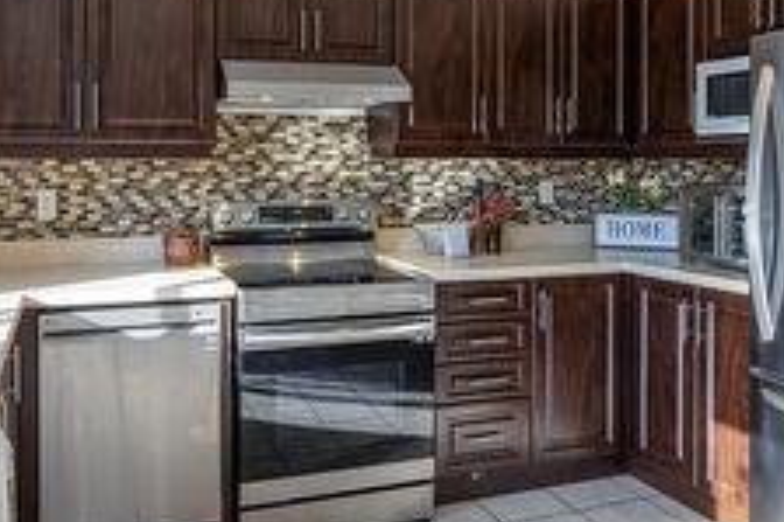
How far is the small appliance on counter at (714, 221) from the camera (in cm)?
329.3
